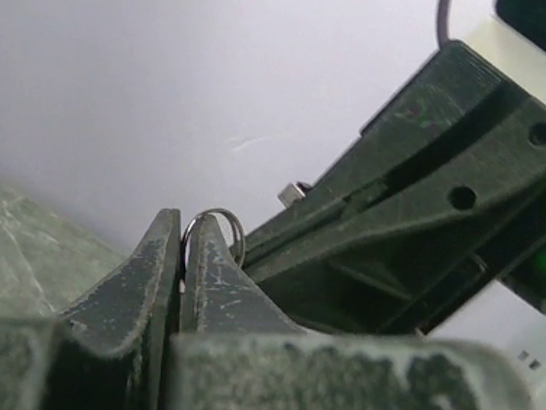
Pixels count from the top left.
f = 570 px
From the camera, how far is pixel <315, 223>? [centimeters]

17.0 cm.

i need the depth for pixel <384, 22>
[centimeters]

69.4 cm.

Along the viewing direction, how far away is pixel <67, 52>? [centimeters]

75.6 cm.

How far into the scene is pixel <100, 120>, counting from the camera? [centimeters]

77.3 cm.

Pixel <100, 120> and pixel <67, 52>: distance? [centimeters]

10.6 cm.

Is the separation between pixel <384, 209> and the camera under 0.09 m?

No.

